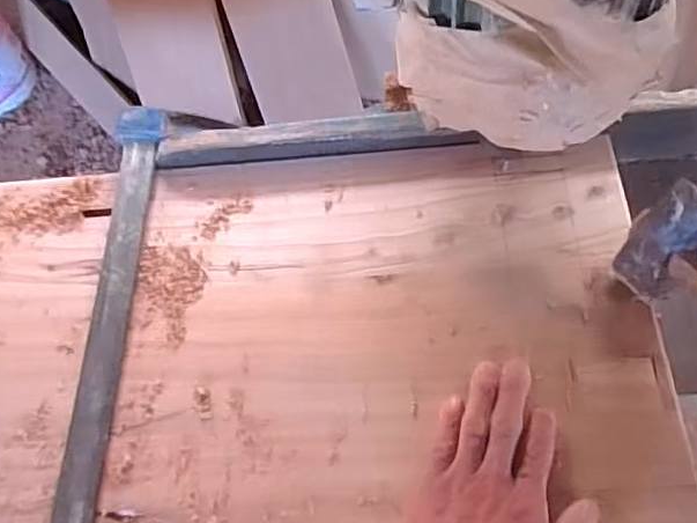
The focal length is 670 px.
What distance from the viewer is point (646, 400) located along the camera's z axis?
0.475 metres

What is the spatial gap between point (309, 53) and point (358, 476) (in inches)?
42.36

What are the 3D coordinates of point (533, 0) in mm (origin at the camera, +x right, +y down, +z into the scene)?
(81, -114, 275)

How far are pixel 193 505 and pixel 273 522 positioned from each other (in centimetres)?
5.9

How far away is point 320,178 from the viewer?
598 millimetres

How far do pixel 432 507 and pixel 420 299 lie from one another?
0.155m

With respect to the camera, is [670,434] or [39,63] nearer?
[670,434]

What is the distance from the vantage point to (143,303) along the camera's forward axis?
56.8 cm

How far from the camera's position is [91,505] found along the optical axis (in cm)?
50.8

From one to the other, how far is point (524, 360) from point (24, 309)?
414 mm

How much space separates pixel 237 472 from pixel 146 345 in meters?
0.128

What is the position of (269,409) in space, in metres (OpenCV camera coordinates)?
(-0.056, 0.106, 0.516)

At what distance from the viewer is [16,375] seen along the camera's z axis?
56.2cm

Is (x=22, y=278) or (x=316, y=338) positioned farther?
(x=22, y=278)

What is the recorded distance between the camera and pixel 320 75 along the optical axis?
1.406 m

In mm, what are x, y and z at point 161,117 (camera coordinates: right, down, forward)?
(-177, -139, 641)

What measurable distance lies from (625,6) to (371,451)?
0.339 m

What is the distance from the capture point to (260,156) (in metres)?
0.609

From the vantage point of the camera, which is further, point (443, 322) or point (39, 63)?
point (39, 63)

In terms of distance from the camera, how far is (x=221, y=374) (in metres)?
0.533

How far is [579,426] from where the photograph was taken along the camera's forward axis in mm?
474

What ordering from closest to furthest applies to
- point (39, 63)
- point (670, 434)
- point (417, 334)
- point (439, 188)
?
1. point (670, 434)
2. point (417, 334)
3. point (439, 188)
4. point (39, 63)

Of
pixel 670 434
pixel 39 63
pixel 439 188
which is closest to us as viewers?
pixel 670 434
